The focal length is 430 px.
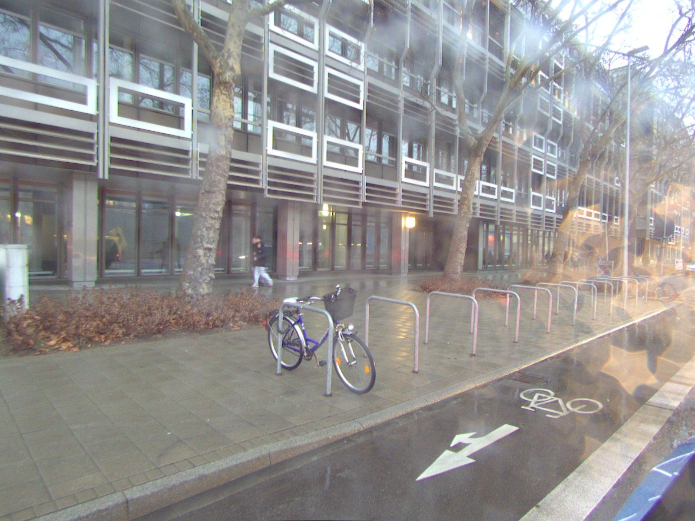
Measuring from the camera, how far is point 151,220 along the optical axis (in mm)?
26481

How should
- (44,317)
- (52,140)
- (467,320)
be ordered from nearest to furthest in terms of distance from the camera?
1. (44,317)
2. (467,320)
3. (52,140)

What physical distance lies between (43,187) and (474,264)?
23.0 meters

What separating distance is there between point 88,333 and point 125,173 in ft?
24.4

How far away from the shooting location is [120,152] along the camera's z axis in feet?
38.6

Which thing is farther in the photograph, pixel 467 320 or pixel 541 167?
pixel 541 167

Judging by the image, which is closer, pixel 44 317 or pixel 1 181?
pixel 44 317

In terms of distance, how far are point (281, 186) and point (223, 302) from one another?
755 cm

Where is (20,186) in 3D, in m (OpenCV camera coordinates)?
(-10.12, -2.20, 12.72)

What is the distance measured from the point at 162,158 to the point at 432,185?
1299 cm

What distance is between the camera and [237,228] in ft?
63.5

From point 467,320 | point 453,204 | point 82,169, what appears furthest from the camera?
point 453,204

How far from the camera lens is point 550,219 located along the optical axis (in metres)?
33.0

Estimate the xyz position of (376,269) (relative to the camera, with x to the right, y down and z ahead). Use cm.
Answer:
(160, 50, 2428)

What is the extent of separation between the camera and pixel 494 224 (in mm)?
30343

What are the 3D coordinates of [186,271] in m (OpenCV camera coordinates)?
(-3.17, 0.21, 8.32)

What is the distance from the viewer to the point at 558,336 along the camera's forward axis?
8.32 meters

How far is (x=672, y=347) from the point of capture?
24.7 ft

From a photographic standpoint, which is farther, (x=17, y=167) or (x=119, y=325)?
(x=17, y=167)

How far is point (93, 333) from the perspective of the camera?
6.05 metres

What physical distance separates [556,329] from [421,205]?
41.3ft

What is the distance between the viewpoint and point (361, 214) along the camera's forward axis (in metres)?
24.4

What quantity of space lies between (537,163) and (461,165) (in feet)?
27.5
